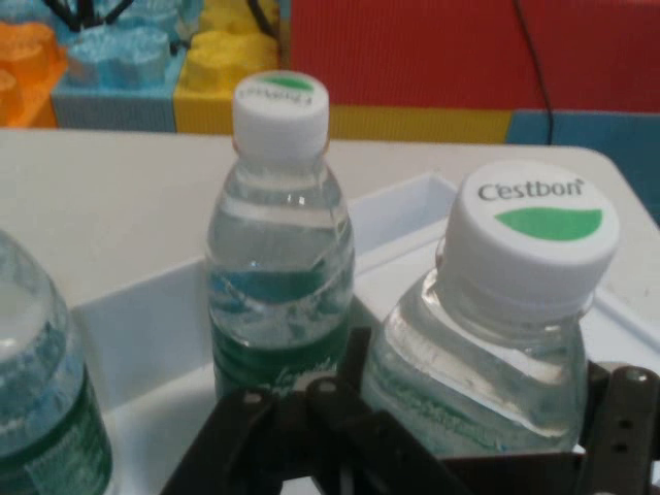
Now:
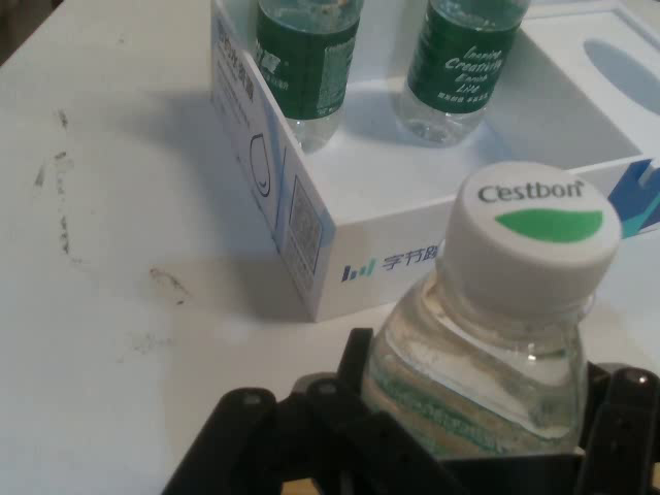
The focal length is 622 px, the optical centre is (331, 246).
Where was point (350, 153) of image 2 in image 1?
out of view
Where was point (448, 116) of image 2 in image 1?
hidden
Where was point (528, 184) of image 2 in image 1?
moved
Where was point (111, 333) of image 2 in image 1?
out of view
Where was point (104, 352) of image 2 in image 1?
out of view
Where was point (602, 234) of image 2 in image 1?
moved
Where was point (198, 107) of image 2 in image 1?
out of view
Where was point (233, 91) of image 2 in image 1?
out of view
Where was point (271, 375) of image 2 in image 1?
out of view
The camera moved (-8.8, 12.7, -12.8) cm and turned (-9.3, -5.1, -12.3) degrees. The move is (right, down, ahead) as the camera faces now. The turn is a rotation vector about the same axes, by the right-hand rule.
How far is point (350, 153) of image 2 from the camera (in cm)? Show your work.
In image 1: out of view, so can't triangulate
Depth ≈ 42.5 cm
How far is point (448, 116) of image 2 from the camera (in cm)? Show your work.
In image 1: hidden, so can't triangulate
Depth ≈ 42.3 cm
